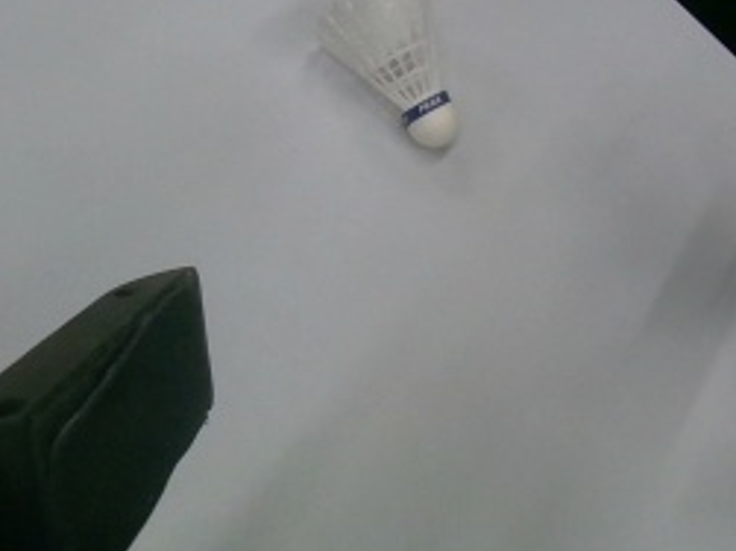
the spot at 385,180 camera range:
12.1 in
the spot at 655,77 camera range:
15.5 in
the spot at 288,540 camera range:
9.4 in
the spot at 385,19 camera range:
11.2 in
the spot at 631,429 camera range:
11.7 in
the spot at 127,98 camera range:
11.2 in
